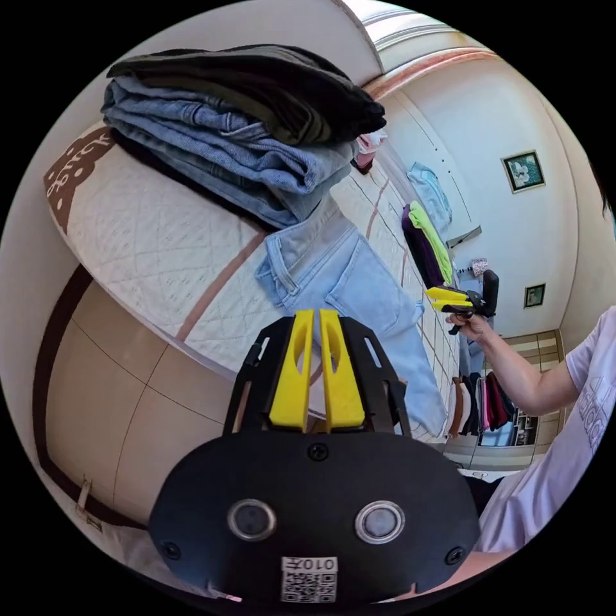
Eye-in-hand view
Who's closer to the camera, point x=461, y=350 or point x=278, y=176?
Point x=278, y=176
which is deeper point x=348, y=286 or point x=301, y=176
Point x=348, y=286
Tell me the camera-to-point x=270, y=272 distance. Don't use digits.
Two hundred fourteen millimetres
